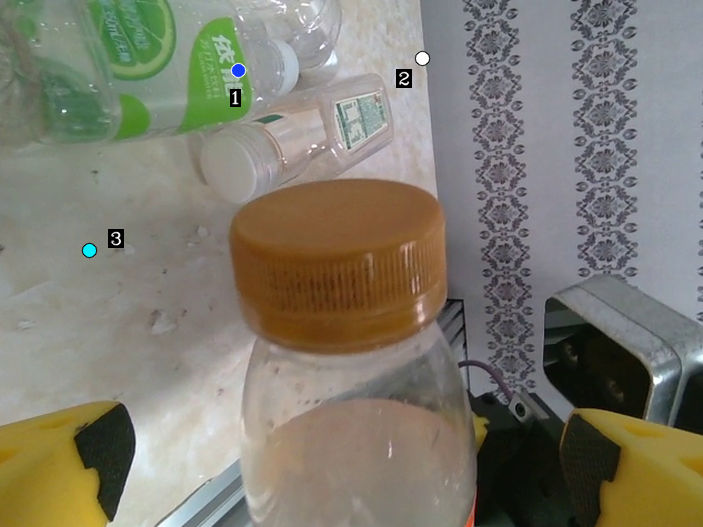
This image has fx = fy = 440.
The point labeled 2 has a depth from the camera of five hundred seventy millimetres.
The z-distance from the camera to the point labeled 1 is two hundred millimetres.
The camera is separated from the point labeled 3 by one hundred ninety-four millimetres.
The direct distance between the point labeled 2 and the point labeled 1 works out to four hundred thirty-six millimetres.
